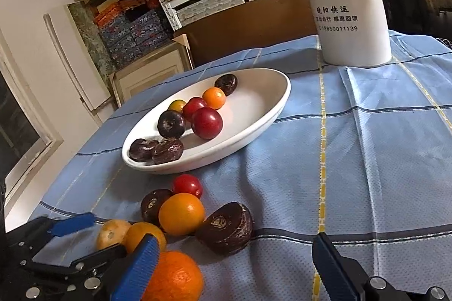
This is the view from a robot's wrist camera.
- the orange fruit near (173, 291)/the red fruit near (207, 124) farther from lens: red fruit
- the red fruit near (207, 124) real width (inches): 1.5
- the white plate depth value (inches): 13.0
